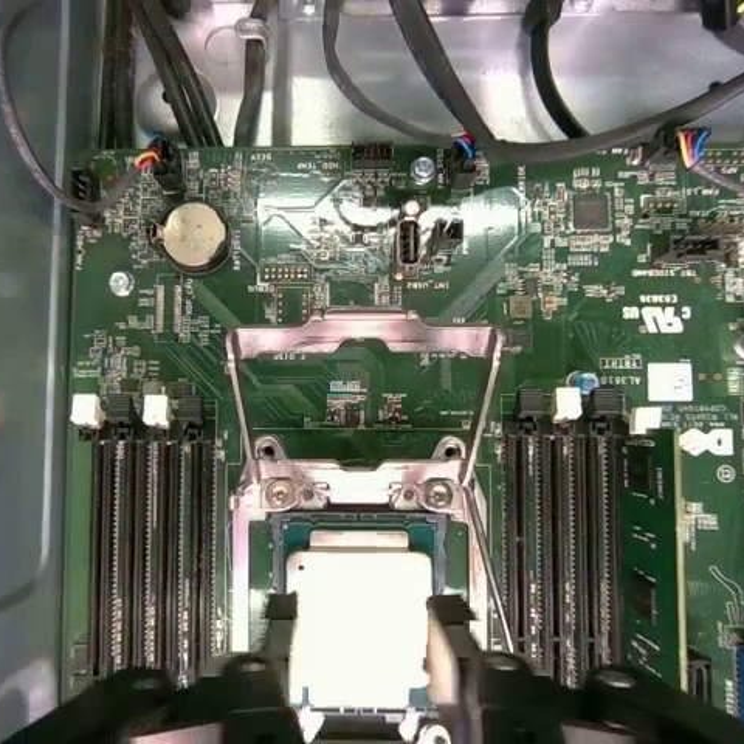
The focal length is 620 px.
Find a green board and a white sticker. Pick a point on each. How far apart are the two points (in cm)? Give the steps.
Green board: at (552, 264), depth ~ 18.8 cm
White sticker: at (670, 378), depth ~ 18.4 cm
Difference in the image plane ~ 4.9 cm
Depth difference = 18.8 - 18.4 = 0.4 cm
Straight-line distance = sqrt(difference in the image plane**2 + depth difference**2) = sqrt(4.9**2 + 0.4**2) = 4.9 cm
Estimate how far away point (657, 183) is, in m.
0.189
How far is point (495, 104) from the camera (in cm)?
20.6
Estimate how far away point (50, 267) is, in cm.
18.5
